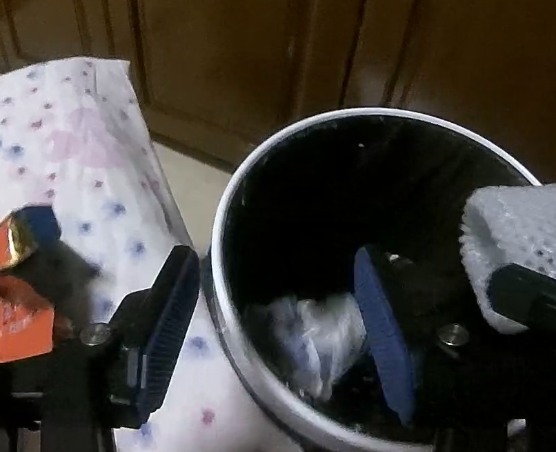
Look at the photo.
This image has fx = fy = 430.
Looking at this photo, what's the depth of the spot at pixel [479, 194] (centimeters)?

about 20.2 cm

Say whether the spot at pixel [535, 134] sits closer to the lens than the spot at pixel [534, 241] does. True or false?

false

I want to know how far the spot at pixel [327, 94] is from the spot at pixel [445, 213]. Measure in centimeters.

about 38.9 cm

